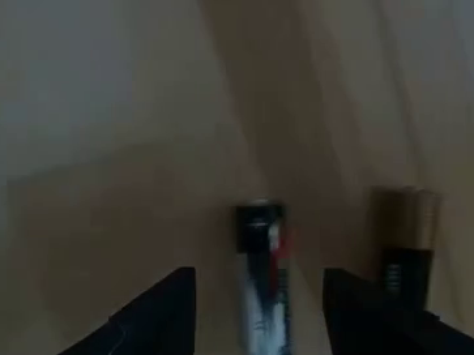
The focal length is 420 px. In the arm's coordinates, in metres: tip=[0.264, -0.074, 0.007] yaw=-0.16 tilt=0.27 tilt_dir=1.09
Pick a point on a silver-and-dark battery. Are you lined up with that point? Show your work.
Silver-and-dark battery: at (264, 290)
Where the gripper would land: (254, 275)
Gap right in the image ~ 0.004 m
Gap up in the image ~ -0.004 m
Image right, in the arm's axes = (cos(yaw), sin(yaw)) = (cos(-0.16), sin(-0.16)) = (0.987, -0.159)
Image up, in the arm's axes = (-sin(yaw), cos(yaw)) = (0.159, 0.987)
Move = gap right * image right + gap up * image up = 0.004 * (0.987, -0.159) + (-0.004) * (0.159, 0.987) = (0.003, -0.005) m
Goal = tip + move = (0.264, -0.074) + (0.003, -0.005) = (0.267, -0.079) m
Distance to move = sqrt(0.003**2 + (-0.005)**2) = 0.006 m
Lined up (within 0.02 m)? 0.006 < 0.02, so yes
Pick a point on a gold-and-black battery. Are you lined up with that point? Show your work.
Gold-and-black battery: at (402, 259)
Where the gripper would land: (254, 275)
Gap right in the image ~ 0.044 m
Gap up in the image ~ 0.004 m
Image right, in the arm's axes = (cos(yaw), sin(yaw)) = (cos(-0.16), sin(-0.16)) = (0.987, -0.159)
Image up, in the arm's axes = (-sin(yaw), cos(yaw)) = (0.159, 0.987)
Move = gap right * image right + gap up * image up = 0.044 * (0.987, -0.159) + 0.004 * (0.159, 0.987) = (0.044, -0.003) m
Goal = tip + move = (0.264, -0.074) + (0.044, -0.003) = (0.308, -0.077) m
Distance to move = sqrt(0.044**2 + (-0.003)**2) = 0.044 m
Lined up (within 0.02 m)? 0.044 >= 0.02, so no
